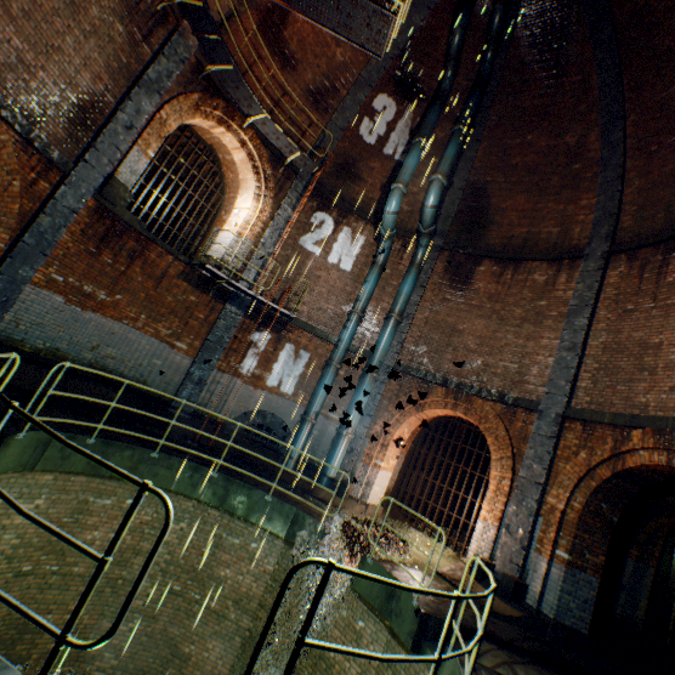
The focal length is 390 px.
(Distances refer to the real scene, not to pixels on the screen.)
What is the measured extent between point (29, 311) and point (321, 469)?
351 inches

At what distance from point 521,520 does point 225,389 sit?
9306 millimetres

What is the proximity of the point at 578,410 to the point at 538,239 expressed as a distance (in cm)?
622

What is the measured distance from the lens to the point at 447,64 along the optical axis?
13077mm

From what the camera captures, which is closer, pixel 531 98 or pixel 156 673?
pixel 156 673

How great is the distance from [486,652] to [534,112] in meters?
15.5

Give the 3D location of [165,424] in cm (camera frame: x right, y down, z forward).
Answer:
(-493, 247, 1149)

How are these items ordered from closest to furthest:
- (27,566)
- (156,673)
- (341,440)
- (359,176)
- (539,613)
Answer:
(27,566)
(539,613)
(156,673)
(341,440)
(359,176)

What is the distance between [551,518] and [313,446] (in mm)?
7140

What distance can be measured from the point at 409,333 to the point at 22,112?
1153 centimetres

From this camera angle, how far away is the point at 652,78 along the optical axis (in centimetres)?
1048

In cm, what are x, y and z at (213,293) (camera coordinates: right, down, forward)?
(-405, -148, 1278)

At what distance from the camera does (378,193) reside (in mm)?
15161

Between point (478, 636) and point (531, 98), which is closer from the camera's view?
point (478, 636)

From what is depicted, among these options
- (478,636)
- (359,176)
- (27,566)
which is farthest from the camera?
(359,176)

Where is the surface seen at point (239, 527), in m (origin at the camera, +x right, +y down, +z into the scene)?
(-2.36, 4.60, 9.78)

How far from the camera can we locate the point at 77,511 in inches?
329

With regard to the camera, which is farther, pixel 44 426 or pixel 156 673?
pixel 156 673

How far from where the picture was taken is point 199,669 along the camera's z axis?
9139 millimetres

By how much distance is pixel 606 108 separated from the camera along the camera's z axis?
37.7ft

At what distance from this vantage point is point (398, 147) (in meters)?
15.0

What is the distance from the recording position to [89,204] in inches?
380

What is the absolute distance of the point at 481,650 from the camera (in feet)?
22.3
